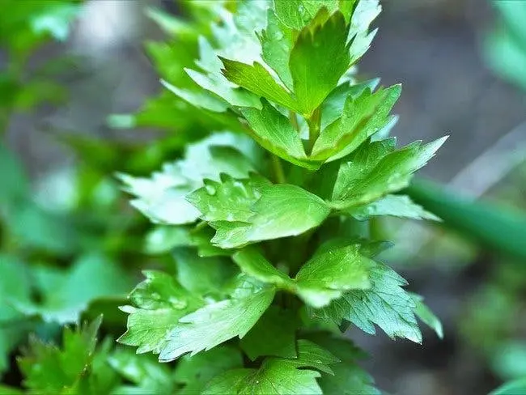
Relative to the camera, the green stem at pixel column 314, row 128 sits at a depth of 37.3 cm.
